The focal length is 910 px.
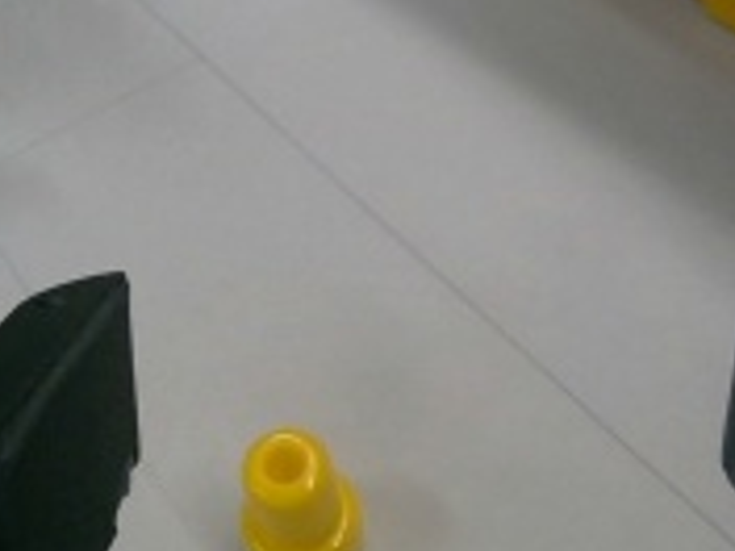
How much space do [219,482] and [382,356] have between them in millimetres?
52

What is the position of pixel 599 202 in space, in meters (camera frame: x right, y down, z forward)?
(0.066, -0.021, 0.260)

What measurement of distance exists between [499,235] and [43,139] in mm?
151

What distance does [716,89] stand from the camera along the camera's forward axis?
28.6cm

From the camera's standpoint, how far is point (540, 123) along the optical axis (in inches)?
11.10

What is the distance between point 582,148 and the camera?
0.275 metres

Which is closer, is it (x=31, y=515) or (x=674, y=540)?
(x=31, y=515)

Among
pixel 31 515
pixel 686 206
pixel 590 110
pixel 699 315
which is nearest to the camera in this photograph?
pixel 31 515

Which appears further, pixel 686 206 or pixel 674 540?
pixel 686 206

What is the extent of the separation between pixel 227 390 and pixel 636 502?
102 mm

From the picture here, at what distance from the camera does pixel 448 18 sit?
31.8 cm

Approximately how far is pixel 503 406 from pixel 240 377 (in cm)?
6.7

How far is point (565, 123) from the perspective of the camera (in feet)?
0.922

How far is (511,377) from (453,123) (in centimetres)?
9.4

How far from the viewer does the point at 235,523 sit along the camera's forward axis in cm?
20.8

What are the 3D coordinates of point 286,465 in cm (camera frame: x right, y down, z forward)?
(-1.6, 3.8, 17.8)

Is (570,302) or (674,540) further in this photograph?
(570,302)

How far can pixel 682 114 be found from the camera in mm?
280

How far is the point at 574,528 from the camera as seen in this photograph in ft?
0.663

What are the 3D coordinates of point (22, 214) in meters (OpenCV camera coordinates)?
(-0.104, -0.018, 0.273)

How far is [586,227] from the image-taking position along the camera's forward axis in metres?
0.255

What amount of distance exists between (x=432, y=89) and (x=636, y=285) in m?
0.097

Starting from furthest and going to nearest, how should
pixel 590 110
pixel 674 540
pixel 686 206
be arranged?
pixel 590 110 > pixel 686 206 > pixel 674 540
